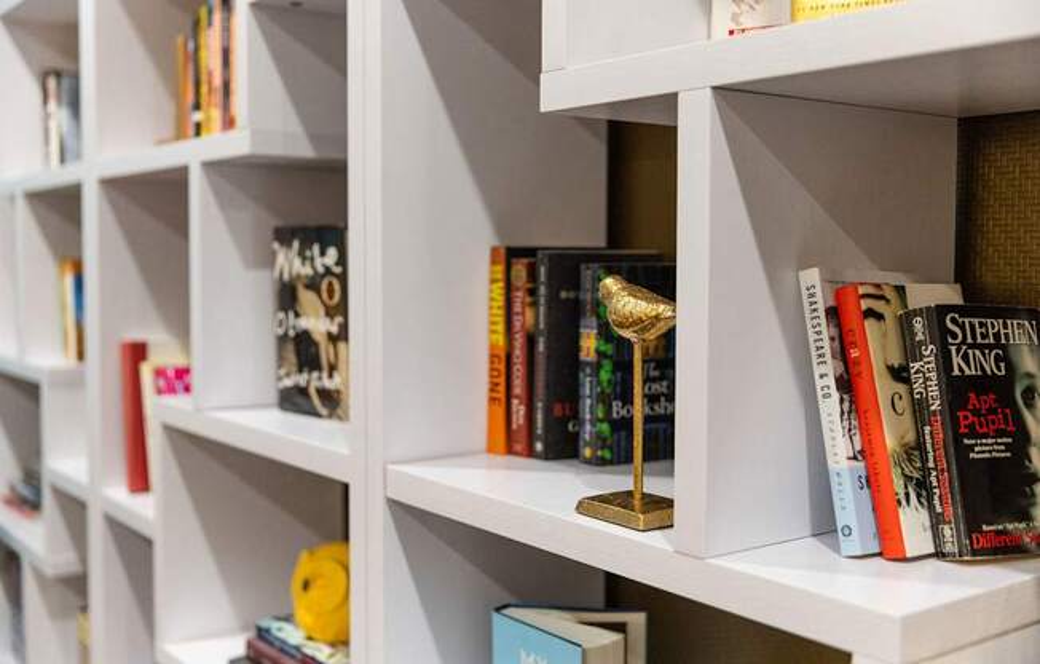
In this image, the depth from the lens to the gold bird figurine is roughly 1.37 meters.
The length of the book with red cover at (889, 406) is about 0.20 meters.
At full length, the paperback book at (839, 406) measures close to 0.21 meters.
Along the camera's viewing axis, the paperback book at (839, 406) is 1.27 meters out.
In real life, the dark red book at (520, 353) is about 0.19 meters long.
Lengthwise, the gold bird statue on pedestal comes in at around 0.19 meters.
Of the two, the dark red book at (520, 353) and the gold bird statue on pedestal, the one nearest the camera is the gold bird statue on pedestal.
